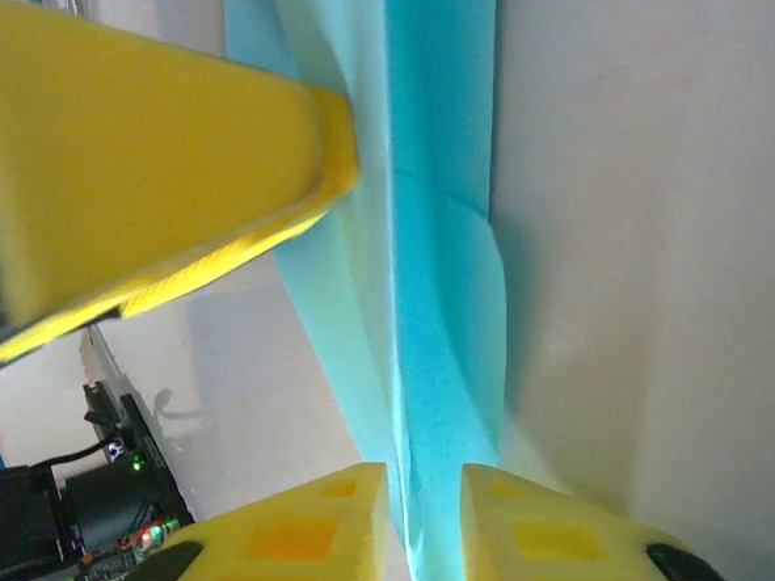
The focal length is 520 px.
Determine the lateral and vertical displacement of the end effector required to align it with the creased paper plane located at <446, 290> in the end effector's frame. 0.4 centimeters right / 3.4 centimeters up
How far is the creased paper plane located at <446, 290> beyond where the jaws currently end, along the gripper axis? approx. 1.3 centimeters
